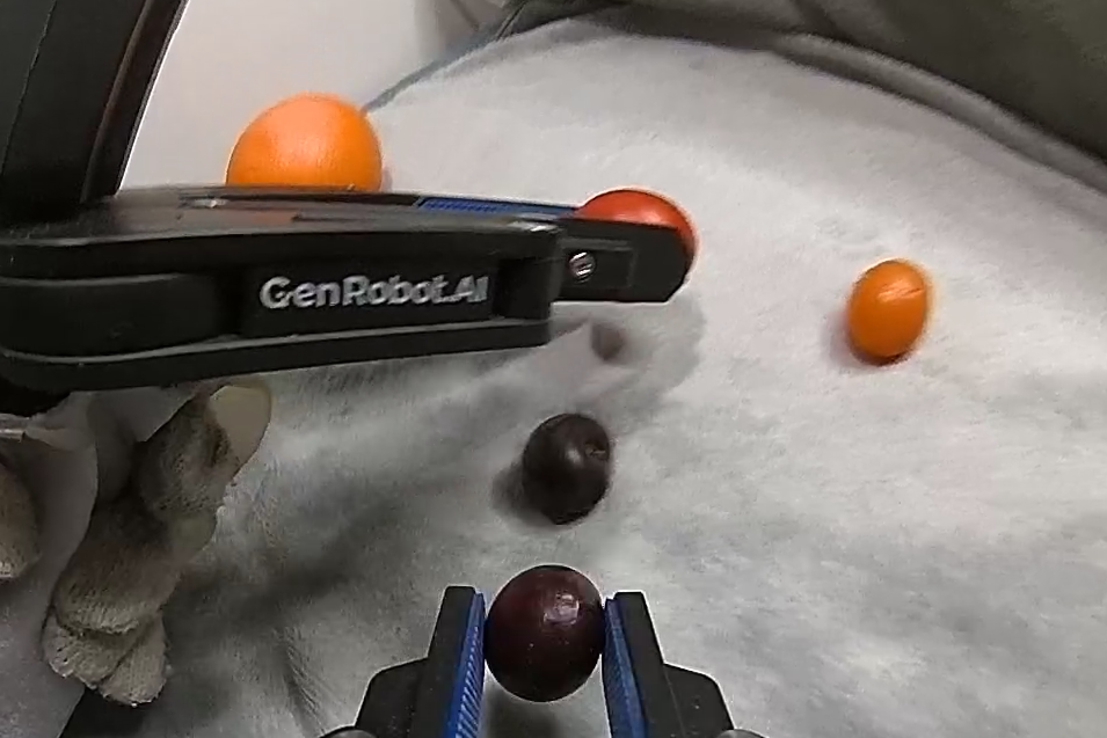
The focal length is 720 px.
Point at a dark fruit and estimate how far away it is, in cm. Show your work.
Position in the image: (545, 628)
Endpoints: (544, 565), (544, 701)
Span in pixels = 701 - 565 = 136 px
Physical span: about 2.4 cm
Depth = focal length * physical span / span in pixels = 720 * 2.4 / 136 = 12.7 cm
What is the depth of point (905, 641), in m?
0.134
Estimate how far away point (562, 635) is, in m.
0.117
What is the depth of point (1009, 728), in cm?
11.5
